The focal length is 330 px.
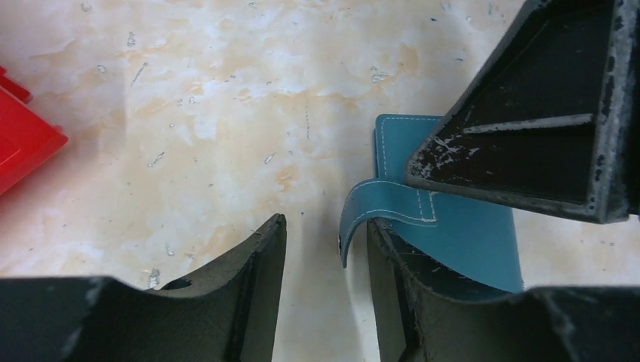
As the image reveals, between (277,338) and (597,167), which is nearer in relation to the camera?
(597,167)

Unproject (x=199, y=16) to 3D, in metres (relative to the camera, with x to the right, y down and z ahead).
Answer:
(-0.081, -0.106, 0.209)

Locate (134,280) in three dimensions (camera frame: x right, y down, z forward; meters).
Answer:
(-0.096, 0.051, 0.164)

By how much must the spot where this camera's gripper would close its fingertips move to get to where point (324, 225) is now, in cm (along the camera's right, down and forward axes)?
(0.0, 0.5, 2.9)

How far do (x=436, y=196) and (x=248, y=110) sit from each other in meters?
0.117

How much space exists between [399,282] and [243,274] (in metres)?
0.039

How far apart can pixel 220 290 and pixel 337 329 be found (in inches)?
4.57

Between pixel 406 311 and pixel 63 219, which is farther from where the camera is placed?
pixel 63 219

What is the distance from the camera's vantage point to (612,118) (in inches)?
2.79

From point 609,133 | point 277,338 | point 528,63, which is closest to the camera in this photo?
point 609,133

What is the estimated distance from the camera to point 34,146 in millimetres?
146

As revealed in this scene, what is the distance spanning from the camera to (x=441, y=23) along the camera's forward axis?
22.2 centimetres

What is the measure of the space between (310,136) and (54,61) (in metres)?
0.160

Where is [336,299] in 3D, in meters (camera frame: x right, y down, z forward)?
(0.006, 0.061, 0.169)

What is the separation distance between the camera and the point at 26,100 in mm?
184

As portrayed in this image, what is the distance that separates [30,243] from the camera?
0.539 feet

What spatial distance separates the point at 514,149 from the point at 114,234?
0.611 ft

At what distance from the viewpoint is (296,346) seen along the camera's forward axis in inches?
6.35

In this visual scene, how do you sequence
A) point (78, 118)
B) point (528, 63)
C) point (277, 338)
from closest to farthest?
point (528, 63)
point (277, 338)
point (78, 118)

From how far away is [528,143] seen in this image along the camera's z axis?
0.098 m

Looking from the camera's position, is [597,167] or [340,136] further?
[340,136]

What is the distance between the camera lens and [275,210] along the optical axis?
17.9 cm

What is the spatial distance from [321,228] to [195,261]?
0.224 feet

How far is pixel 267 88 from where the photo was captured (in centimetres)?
19.8

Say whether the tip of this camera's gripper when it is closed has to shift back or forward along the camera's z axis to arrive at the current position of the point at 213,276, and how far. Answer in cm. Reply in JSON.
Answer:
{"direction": "back", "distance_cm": 7.1}

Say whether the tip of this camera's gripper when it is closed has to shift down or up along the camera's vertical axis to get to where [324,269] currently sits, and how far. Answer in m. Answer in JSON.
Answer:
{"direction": "down", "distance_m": 0.027}

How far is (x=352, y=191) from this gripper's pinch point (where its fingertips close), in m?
0.028
